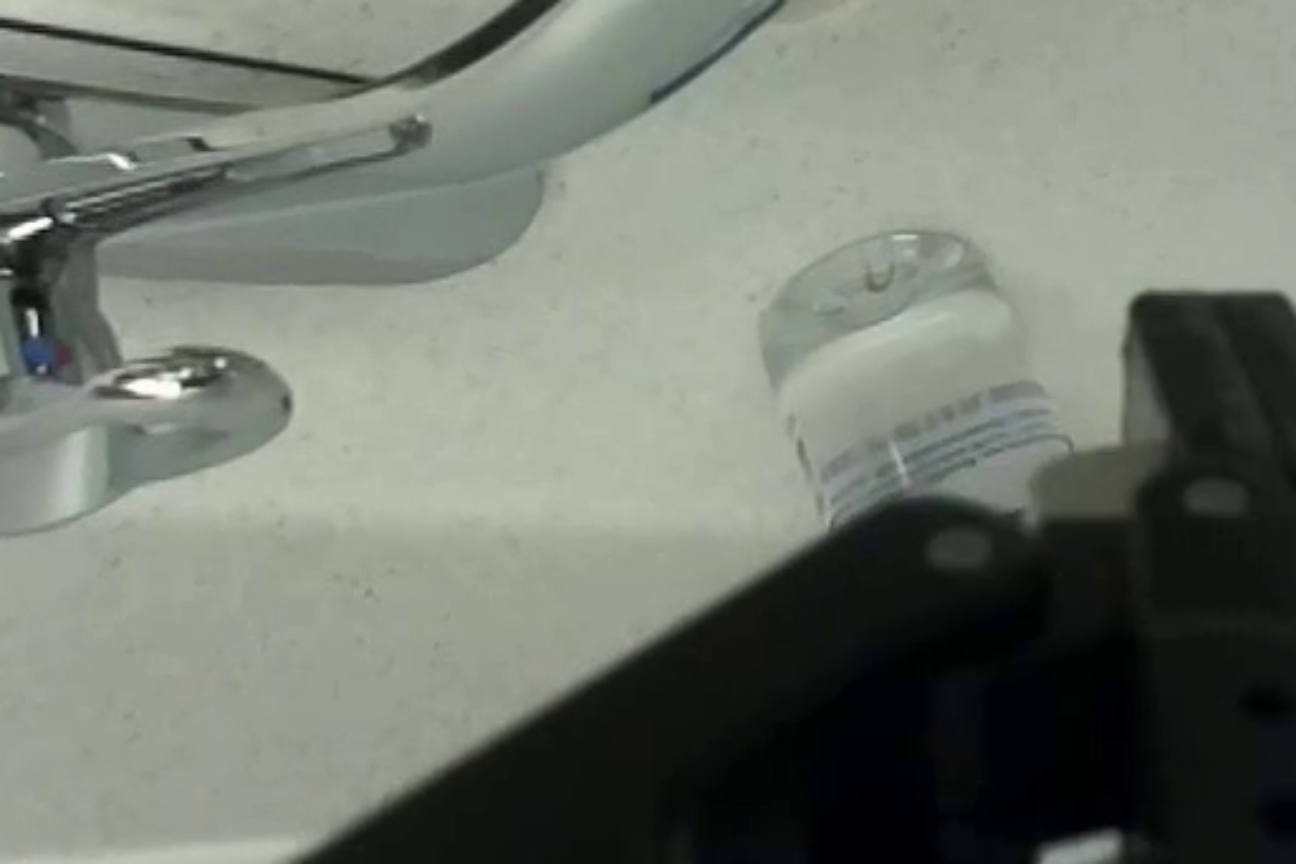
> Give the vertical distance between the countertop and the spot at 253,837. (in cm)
9.3
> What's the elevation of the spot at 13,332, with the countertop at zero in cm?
7.9
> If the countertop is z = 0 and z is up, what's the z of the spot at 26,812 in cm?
8.5
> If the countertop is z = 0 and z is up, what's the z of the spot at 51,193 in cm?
6.0
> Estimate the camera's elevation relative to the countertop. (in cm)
30.9
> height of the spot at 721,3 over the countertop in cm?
14.5
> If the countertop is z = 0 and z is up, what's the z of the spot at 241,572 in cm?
1.6
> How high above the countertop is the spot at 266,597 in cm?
2.5
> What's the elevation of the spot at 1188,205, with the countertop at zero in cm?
0.0
